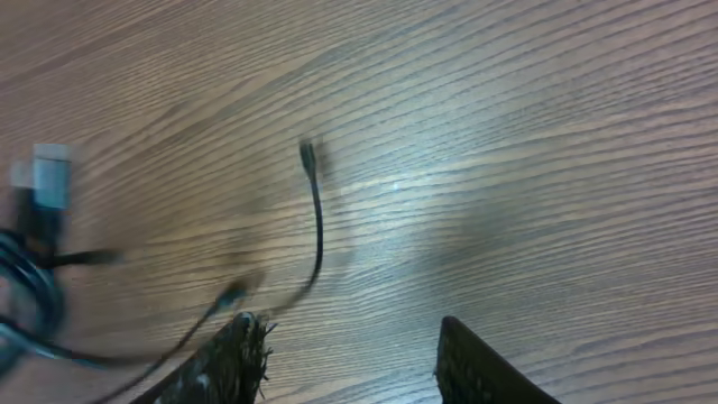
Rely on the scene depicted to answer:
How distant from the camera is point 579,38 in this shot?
0.276 metres

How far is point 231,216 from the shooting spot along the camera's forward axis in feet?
1.111

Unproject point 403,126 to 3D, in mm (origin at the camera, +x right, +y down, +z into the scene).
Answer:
(40, -62, 305)

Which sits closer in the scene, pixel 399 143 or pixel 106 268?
pixel 399 143

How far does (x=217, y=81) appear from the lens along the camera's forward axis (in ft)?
1.119

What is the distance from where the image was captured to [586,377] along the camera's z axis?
27.6cm

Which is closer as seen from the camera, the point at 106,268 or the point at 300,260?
the point at 300,260

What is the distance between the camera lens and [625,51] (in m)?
0.269

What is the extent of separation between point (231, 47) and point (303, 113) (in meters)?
0.097

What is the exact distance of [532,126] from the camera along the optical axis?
0.283 meters

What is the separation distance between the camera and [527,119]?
0.932ft

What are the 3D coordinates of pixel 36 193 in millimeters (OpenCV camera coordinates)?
(-343, -7, 388)

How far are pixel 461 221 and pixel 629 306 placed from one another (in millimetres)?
137

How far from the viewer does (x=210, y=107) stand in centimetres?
34.3

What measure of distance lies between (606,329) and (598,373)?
0.034 m

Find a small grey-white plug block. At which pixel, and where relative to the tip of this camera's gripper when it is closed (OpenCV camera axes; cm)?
(49,177), offset (-32.6, -5.9, 28.9)

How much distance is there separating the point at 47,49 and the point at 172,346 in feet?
1.111
